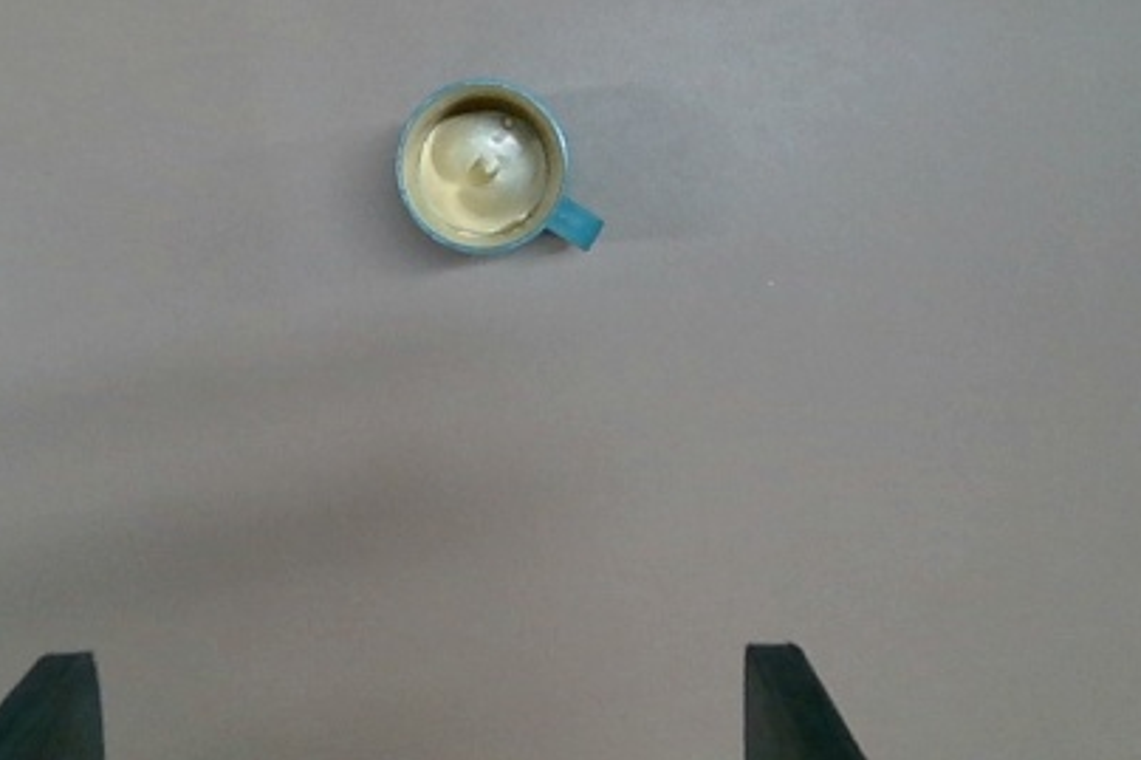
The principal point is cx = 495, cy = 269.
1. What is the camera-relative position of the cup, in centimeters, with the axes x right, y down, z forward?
(-0.6, -6.4, 60.8)
